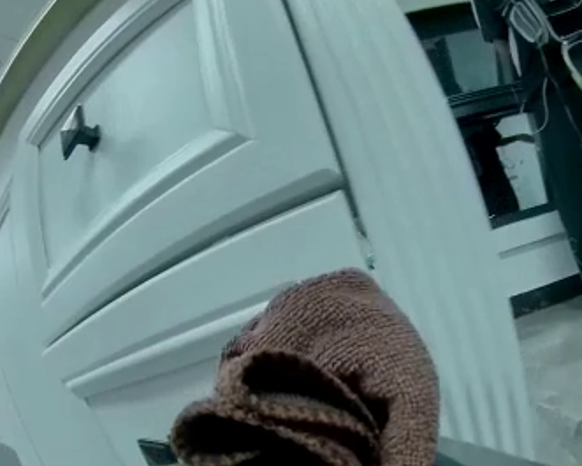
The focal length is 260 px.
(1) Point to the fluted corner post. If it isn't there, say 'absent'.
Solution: <398, 194>
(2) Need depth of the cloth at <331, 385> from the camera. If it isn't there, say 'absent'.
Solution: The distance from the camera to the cloth at <331, 385> comes out to 7 cm.
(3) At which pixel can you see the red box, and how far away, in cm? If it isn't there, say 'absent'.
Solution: absent
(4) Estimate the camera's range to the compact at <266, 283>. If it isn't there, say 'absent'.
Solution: absent
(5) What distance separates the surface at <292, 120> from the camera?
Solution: The surface at <292, 120> has a depth from the camera of 12 cm.
